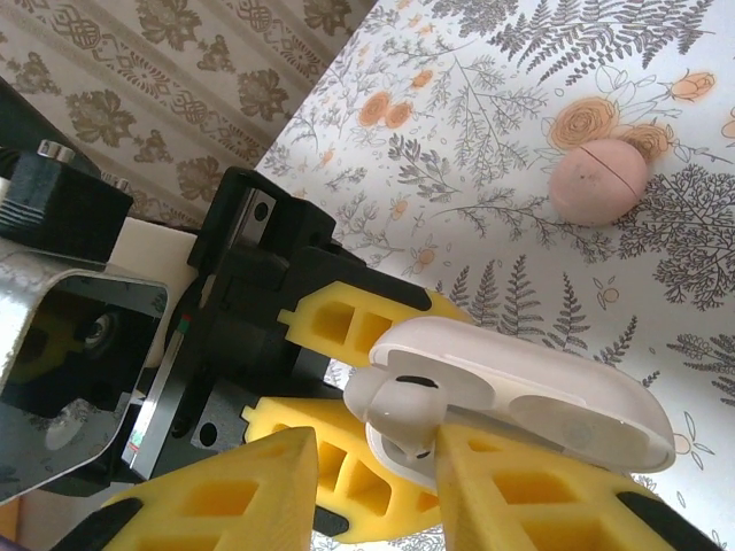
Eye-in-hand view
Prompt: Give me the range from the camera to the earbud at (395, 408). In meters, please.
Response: The earbud at (395, 408) sits about 0.092 m away.

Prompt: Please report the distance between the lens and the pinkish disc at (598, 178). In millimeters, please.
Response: Somewhere near 234 mm.

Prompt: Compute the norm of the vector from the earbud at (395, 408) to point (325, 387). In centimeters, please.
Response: Roughly 6.3 cm.

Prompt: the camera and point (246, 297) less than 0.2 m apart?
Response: yes

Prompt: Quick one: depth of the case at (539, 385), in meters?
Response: 0.082 m.

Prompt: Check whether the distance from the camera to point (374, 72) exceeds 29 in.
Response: no

